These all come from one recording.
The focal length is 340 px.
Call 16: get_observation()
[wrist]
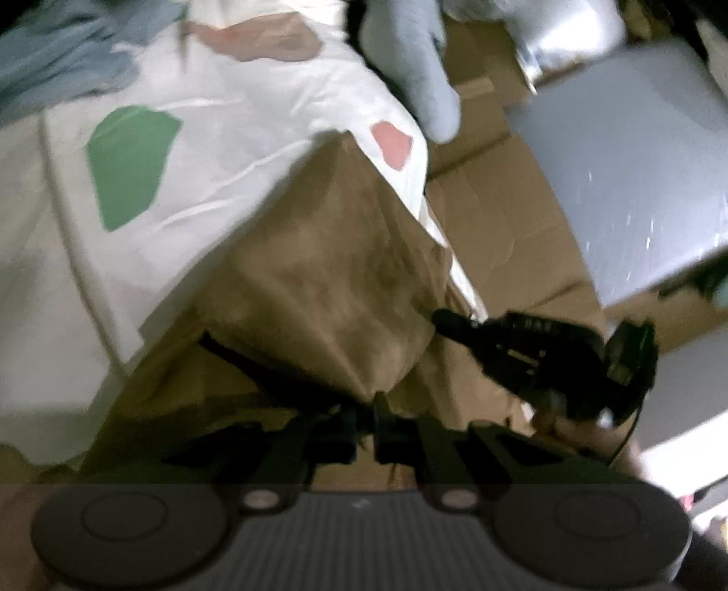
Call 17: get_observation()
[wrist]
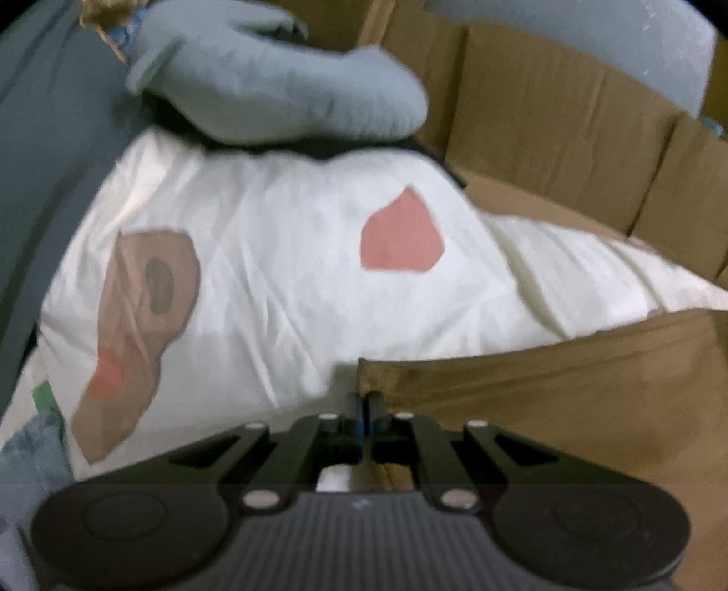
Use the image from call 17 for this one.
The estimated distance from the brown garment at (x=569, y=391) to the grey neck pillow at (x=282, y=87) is eleven inches.
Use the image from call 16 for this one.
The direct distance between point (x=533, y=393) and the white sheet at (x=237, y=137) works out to eleven inches.
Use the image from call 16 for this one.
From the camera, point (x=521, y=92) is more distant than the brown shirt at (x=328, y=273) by ten inches.
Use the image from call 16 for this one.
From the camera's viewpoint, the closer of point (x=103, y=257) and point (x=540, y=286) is point (x=103, y=257).
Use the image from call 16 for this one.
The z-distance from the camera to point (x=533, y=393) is eight inches.
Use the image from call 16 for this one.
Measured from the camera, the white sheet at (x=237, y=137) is seven inches away.
